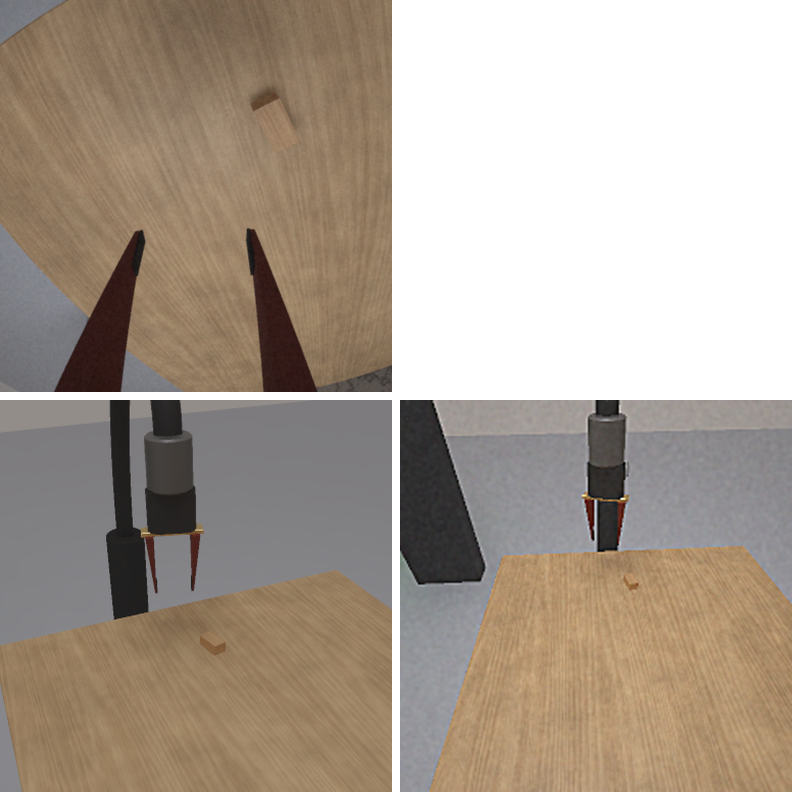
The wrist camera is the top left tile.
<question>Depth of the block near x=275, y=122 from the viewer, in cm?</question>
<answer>22.1 centimeters.</answer>
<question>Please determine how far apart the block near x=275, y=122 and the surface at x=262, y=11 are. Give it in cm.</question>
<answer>8.8 centimeters.</answer>
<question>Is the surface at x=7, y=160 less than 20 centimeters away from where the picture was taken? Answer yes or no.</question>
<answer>No.</answer>
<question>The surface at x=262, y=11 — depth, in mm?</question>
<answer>187 millimeters.</answer>
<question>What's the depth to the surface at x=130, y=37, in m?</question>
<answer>0.202 meters.</answer>
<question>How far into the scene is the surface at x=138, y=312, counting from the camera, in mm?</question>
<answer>420 millimeters.</answer>
